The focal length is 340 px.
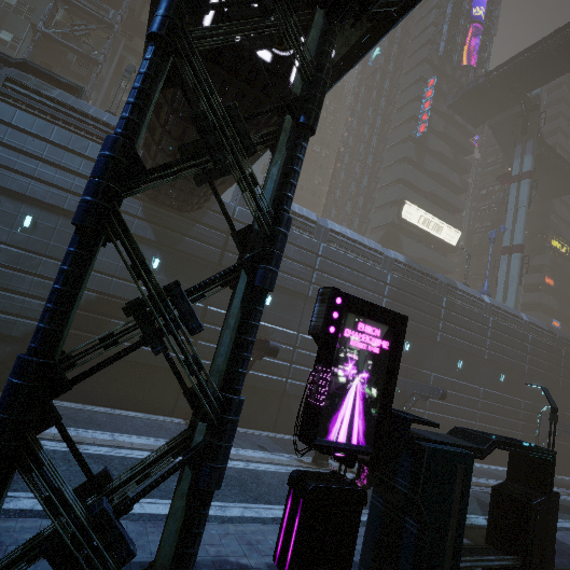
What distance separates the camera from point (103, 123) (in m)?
17.2

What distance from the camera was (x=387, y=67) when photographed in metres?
53.7

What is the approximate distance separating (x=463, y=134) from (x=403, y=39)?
57.2 feet

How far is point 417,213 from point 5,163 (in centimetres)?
3950

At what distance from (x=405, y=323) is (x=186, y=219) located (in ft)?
46.0

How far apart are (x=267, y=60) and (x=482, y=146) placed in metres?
65.5

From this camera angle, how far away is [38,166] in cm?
1546

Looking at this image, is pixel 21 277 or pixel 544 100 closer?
pixel 21 277

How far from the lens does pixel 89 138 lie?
1687cm

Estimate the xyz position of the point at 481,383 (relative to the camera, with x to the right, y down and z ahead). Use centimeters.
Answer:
(1640, 820, 2904)

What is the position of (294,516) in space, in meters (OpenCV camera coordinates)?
(0.19, 4.48, 6.70)

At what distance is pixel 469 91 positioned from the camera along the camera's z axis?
4281 centimetres

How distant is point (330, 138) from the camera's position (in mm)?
71463

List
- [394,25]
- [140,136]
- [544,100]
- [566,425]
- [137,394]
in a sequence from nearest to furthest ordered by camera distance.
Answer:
[140,136]
[394,25]
[137,394]
[566,425]
[544,100]

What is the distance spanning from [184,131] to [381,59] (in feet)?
173

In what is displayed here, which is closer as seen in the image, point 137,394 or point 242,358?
point 242,358

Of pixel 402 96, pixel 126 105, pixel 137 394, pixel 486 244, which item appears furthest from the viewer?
pixel 486 244

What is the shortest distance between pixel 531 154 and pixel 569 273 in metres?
26.5

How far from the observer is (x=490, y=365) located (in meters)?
29.8

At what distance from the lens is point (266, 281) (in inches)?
215

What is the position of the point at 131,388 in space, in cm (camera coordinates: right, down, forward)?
(-750, 507, 1689)

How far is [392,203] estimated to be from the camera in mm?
42904

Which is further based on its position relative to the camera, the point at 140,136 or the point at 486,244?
the point at 486,244
